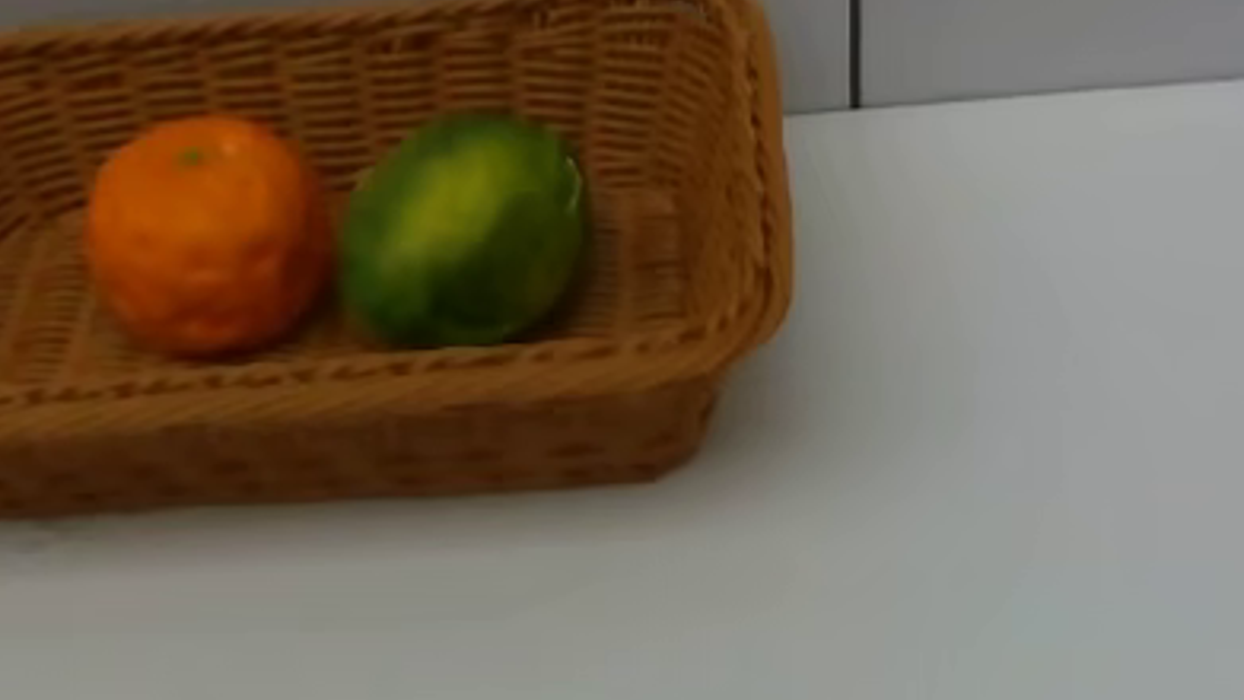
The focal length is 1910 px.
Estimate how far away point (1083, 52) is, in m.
0.642
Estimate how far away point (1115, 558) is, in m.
0.506
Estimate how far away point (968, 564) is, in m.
0.510
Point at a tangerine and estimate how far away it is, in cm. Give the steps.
Pixel: (208, 233)
Edge pixels: (84, 237), (329, 237)
Span in the image = 329 − 84 = 245 px
Real span ≈ 6.9 cm
Distance = focal length × real span ÷ span in the image = 1910 × 6.9 ÷ 245 = 53.8 cm
